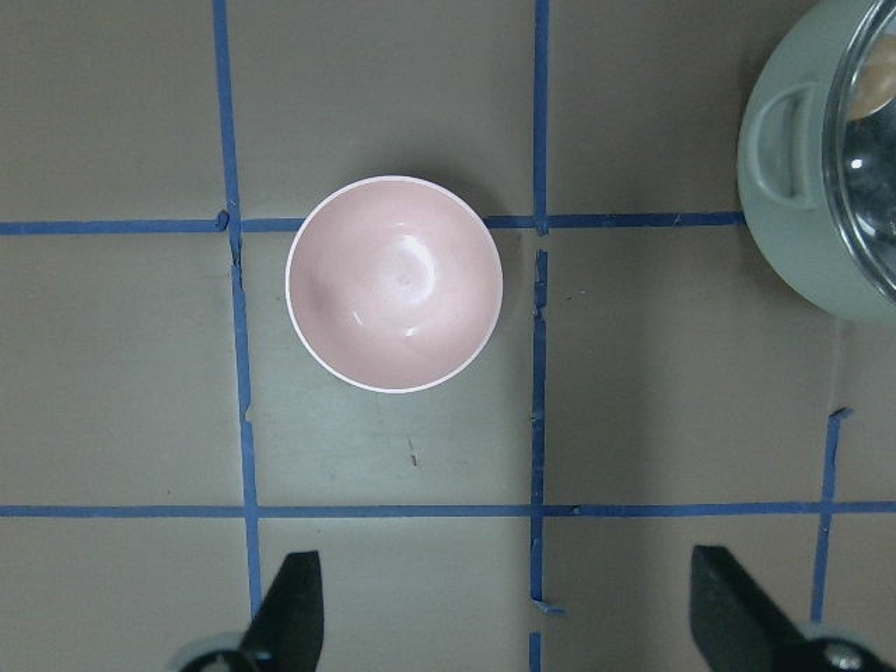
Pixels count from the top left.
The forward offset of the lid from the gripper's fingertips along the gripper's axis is 28 cm.
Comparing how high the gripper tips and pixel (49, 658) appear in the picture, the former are higher.
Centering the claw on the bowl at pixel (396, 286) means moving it 6 cm left and 6 cm up.
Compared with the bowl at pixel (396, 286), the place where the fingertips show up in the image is lower.
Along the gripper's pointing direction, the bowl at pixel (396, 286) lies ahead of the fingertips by 35 cm.
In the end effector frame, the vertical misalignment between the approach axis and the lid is 19 cm up.
